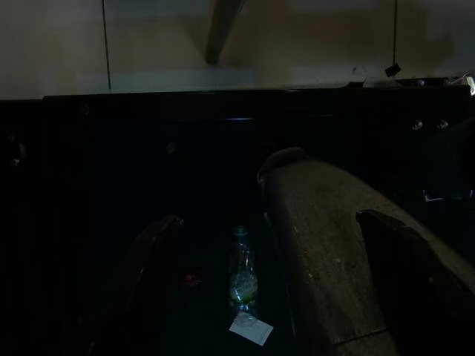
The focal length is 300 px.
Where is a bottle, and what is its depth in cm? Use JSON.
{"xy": [243, 283], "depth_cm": 54.0}
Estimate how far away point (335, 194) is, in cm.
16.0
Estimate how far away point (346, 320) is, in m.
0.099
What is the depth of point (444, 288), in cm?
6.9
